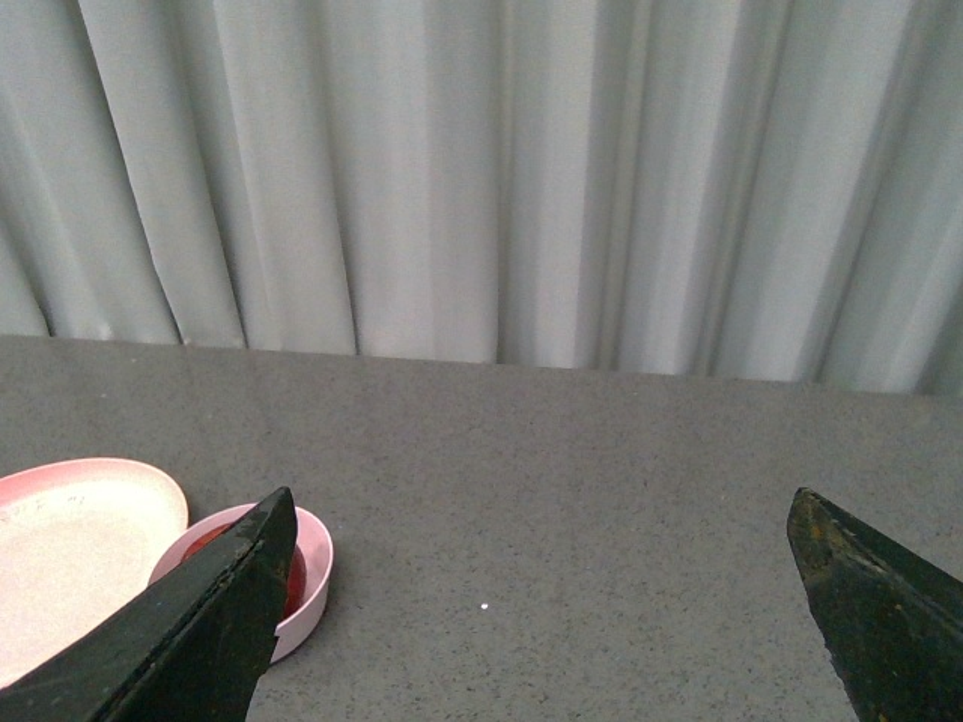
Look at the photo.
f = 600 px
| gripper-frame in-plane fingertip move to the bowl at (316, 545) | left: 12.7 centimeters, down: 25.4 centimeters |
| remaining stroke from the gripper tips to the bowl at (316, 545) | 23.0 centimeters |
